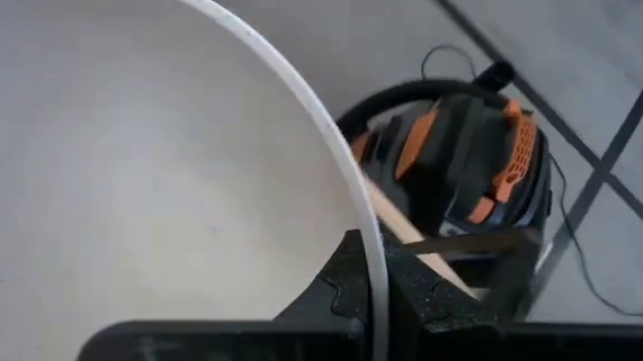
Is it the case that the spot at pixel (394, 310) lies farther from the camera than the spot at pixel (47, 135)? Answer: No.
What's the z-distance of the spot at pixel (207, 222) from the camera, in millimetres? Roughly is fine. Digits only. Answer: 131
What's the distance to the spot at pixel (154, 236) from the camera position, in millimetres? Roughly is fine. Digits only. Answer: 136
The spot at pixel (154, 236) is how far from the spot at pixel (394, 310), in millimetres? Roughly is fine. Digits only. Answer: 98
